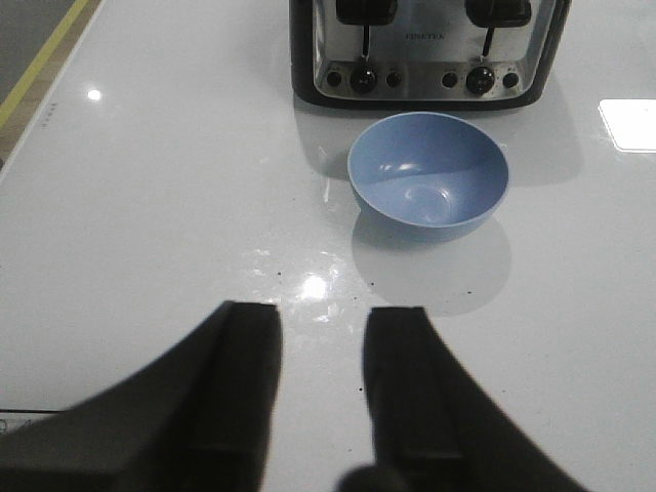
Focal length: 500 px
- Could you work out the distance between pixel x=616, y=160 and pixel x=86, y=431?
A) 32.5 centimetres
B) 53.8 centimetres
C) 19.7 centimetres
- B
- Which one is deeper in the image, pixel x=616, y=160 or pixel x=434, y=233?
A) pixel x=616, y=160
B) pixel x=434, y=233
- A
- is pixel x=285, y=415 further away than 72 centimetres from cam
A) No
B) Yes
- A
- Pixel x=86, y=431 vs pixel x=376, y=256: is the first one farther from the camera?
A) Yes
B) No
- B
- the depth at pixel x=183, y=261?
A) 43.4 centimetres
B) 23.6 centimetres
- A
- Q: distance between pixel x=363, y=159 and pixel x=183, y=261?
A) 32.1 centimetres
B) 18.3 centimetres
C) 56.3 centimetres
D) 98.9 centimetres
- B
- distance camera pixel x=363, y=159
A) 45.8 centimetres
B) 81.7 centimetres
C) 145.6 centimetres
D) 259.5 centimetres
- A
